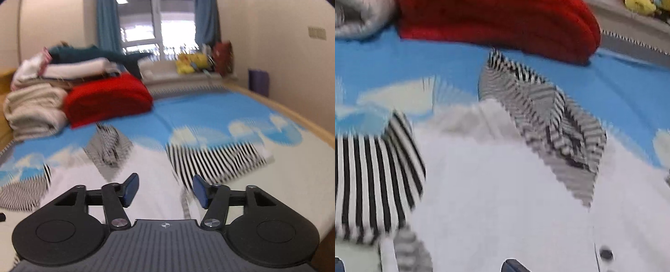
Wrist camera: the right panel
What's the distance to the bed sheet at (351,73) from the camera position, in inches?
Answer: 25.3 inches.
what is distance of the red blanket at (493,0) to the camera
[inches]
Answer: 33.0 inches.
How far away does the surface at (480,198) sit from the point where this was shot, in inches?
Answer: 17.4 inches.
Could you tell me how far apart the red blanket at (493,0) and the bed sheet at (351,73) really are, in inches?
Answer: 16.2 inches.
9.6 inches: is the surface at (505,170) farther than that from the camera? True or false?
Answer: True.
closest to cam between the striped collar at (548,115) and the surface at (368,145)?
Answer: The surface at (368,145).
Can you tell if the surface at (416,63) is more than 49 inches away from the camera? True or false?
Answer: False.
